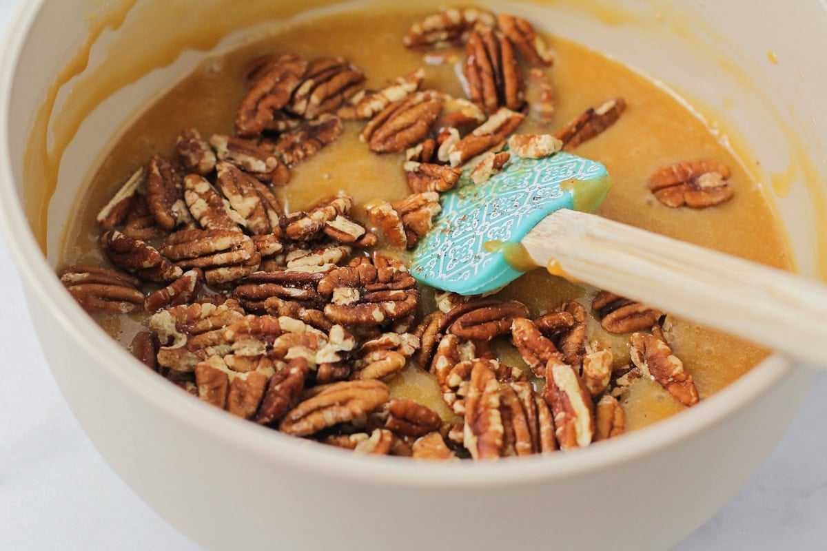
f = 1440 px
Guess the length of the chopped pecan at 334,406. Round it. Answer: Approx. 3 cm.
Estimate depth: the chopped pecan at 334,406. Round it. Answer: Approx. 39 cm.
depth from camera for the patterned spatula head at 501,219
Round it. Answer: Approx. 42 cm.
